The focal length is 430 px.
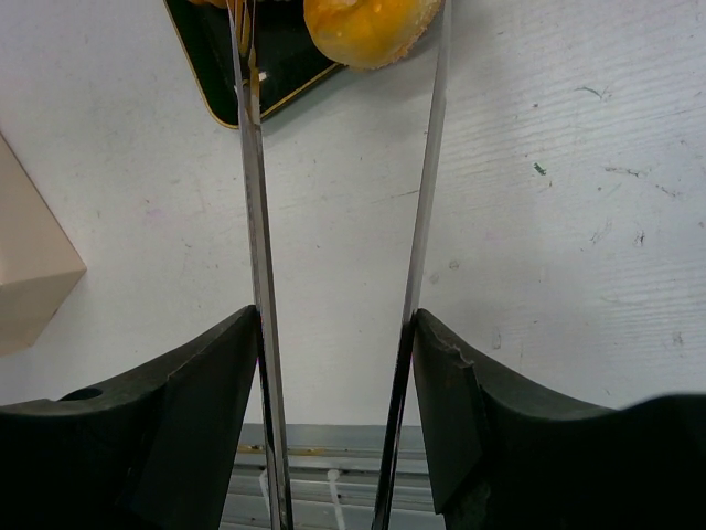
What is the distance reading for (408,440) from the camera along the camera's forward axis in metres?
0.30

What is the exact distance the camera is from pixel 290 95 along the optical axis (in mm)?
274

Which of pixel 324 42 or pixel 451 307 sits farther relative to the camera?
pixel 451 307

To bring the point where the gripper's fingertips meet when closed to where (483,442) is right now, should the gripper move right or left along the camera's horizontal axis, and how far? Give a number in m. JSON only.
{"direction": "right", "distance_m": 0.027}

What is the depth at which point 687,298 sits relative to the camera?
8.71 inches

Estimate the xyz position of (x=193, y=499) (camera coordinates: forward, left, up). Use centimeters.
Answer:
(9.0, 3.4, -4.8)

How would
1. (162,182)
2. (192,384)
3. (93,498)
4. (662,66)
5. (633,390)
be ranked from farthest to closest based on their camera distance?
(162,182) → (633,390) → (662,66) → (192,384) → (93,498)

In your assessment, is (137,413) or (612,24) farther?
(612,24)

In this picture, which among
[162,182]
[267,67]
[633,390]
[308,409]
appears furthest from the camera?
[162,182]

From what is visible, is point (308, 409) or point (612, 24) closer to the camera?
point (612, 24)

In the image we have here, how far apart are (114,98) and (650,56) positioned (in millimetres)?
389

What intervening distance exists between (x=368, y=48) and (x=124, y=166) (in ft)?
0.89

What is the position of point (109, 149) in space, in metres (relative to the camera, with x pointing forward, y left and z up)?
(0.380, 0.217, 0.108)

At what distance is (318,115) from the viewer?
0.29 meters

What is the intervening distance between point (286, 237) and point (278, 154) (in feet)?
0.20

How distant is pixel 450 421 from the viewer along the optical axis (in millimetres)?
92

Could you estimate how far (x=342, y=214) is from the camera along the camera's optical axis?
29.6 centimetres

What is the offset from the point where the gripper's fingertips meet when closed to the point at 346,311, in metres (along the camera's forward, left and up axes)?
(0.158, -0.002, -0.012)

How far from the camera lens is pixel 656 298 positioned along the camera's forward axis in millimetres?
227

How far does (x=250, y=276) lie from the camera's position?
335 millimetres

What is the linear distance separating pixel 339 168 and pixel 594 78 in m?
0.15

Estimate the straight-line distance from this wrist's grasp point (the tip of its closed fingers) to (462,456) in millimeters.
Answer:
75

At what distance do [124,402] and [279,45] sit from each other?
283 mm

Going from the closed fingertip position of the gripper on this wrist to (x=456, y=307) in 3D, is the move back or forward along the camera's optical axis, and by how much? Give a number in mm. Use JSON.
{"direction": "forward", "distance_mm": 124}

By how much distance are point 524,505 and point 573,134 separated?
0.730ft

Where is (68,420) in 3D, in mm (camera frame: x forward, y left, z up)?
(52, 35, -18)

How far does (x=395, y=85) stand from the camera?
0.876ft
